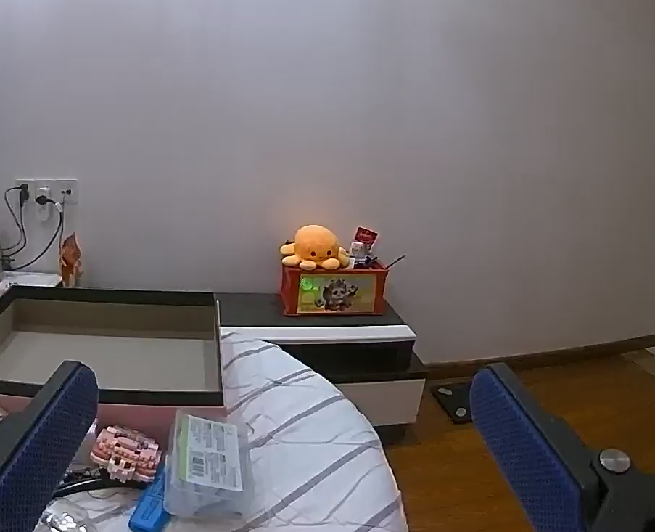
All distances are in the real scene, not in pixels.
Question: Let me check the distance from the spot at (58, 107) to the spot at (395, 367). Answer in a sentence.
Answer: The direct distance between the spot at (58, 107) and the spot at (395, 367) works out to 1.40 m.

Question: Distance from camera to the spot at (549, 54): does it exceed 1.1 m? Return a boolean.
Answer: true

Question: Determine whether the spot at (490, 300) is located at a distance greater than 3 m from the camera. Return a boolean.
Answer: false

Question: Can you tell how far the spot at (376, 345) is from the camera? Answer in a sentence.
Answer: The estimated depth of the spot at (376, 345) from the camera is 1.31 m.

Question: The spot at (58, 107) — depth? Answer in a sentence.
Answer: Seen from the camera, the spot at (58, 107) lies at a depth of 1.23 m.

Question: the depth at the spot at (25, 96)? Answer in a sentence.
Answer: The spot at (25, 96) has a depth from the camera of 1.19 m.

